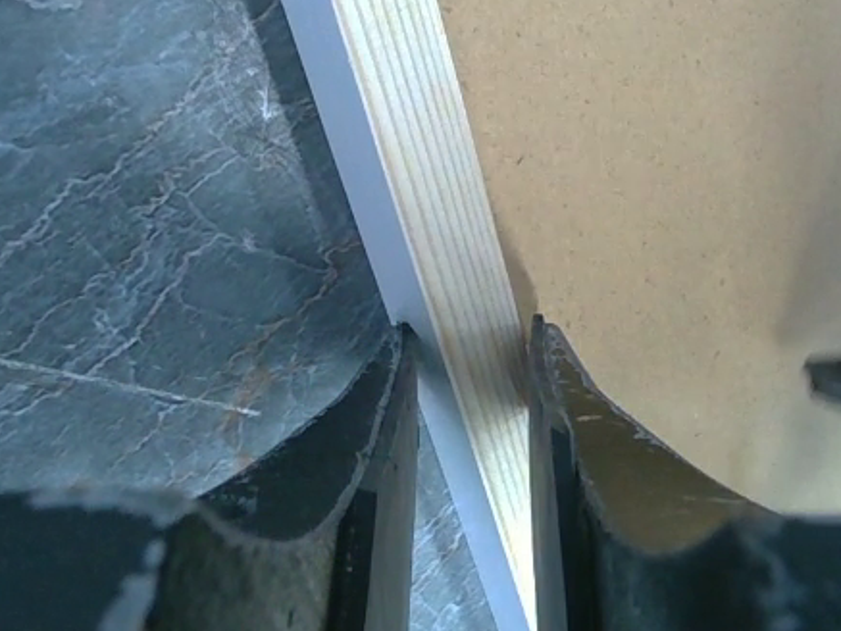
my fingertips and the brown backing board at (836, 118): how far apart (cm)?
10.3
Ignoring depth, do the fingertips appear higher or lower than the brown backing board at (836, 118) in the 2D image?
lower
